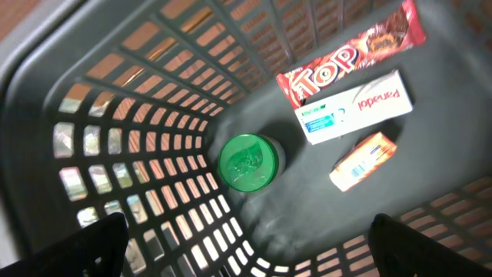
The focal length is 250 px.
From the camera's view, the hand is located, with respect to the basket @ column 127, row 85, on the right.
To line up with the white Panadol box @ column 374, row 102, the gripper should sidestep right.
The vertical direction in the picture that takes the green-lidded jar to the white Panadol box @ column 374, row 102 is up.
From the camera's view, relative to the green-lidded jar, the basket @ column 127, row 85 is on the left.
